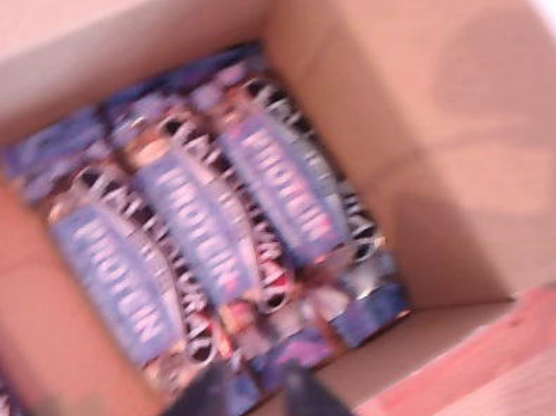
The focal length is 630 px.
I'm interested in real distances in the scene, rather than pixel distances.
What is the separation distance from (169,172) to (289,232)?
0.057m

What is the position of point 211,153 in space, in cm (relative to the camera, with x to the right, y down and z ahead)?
(-2.8, -2.3, 27.1)

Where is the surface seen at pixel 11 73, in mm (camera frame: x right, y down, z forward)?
(-85, -43, 201)

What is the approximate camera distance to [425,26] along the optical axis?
0.207m

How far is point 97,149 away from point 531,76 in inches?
6.43

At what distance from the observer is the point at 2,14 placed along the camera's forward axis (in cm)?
18.6

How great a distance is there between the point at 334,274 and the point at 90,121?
0.121 meters

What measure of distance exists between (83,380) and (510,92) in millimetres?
191

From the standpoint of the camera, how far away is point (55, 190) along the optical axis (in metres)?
0.255

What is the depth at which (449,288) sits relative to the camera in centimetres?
24.7

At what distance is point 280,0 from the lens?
9.98 inches

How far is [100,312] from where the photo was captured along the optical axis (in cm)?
26.1

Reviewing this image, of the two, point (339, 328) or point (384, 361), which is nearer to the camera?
point (384, 361)

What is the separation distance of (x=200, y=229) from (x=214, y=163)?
3.0 cm

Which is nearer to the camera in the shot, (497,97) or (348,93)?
(497,97)

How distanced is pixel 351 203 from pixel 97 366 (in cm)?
12.8

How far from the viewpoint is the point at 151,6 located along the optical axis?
20.8cm

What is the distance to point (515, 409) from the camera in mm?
294

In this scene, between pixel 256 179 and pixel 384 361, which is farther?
pixel 256 179

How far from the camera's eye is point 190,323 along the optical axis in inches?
9.94

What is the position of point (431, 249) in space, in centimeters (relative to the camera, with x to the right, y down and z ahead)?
(5.8, 1.6, 24.5)
